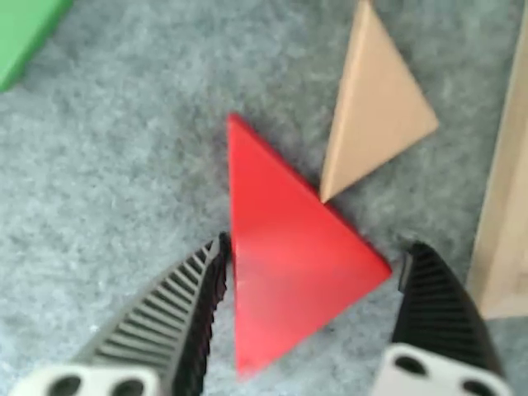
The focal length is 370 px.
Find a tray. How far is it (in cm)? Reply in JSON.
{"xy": [505, 190], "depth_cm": 10.2}
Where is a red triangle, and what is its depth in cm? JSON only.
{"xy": [289, 263], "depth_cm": 11.2}
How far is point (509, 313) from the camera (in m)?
0.121
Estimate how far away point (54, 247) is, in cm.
11.7
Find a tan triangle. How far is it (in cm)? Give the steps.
Location: (375, 107)
Edges: (336, 99), (437, 119)
Span in the image = √((437 − 336)² + (119 − 99)²) = 103 px
Actual span ≈ 2.4 cm
Depth = focal length × actual span / span in the image = 370 × 2.4 / 103 = 8.6 cm
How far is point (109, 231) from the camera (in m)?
0.114
